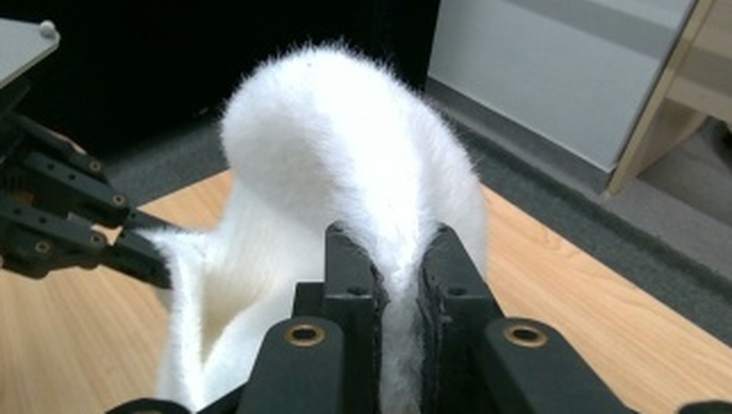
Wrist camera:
camera depth of point x=708, y=353 - 40.0 cm
depth reading for point x=30, y=12 - 105.3 cm
foreground pick, point x=348, y=287 vs point x=119, y=78 - point x=348, y=287
point x=151, y=85 camera range - 137.1 cm
